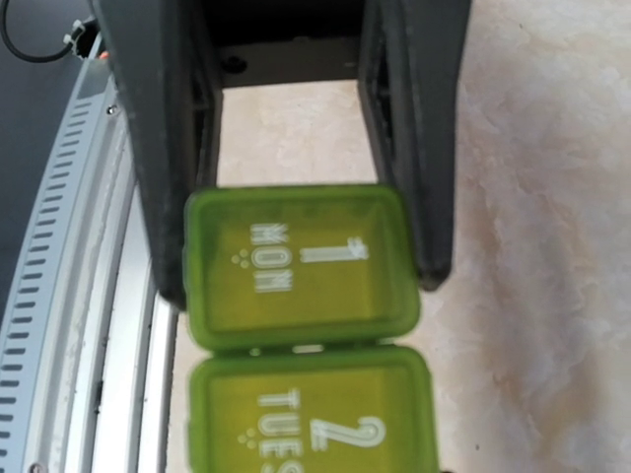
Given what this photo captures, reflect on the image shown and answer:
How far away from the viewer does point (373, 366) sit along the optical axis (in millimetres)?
79

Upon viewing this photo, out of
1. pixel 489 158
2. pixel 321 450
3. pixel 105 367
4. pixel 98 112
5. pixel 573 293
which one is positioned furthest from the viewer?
pixel 98 112

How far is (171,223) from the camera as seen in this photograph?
8.8cm

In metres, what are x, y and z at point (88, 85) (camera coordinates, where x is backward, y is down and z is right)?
(-0.420, -0.136, -0.200)

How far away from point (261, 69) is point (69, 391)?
233 mm

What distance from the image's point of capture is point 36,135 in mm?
399

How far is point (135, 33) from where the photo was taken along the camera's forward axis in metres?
0.086

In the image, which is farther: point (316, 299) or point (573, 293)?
point (573, 293)

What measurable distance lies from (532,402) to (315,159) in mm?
199

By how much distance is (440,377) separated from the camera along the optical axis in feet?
0.811

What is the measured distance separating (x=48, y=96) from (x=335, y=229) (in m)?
0.440

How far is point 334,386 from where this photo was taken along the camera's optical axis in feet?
0.253

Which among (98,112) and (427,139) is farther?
(98,112)

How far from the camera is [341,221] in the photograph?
0.084m

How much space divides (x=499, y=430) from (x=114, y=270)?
0.811 ft

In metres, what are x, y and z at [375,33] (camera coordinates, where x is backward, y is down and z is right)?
(-0.122, -0.052, 0.016)

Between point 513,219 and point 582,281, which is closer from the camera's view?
point 582,281

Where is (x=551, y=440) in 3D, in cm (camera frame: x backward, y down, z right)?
(-22.1, 9.9, 11.7)

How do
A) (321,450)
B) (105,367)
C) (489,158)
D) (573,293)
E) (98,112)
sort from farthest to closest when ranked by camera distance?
1. (98,112)
2. (489,158)
3. (105,367)
4. (573,293)
5. (321,450)

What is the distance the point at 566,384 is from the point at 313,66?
201 mm

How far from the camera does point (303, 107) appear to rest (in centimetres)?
35.9

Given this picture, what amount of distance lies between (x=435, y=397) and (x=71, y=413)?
20.5 centimetres

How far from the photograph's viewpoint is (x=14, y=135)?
406 millimetres
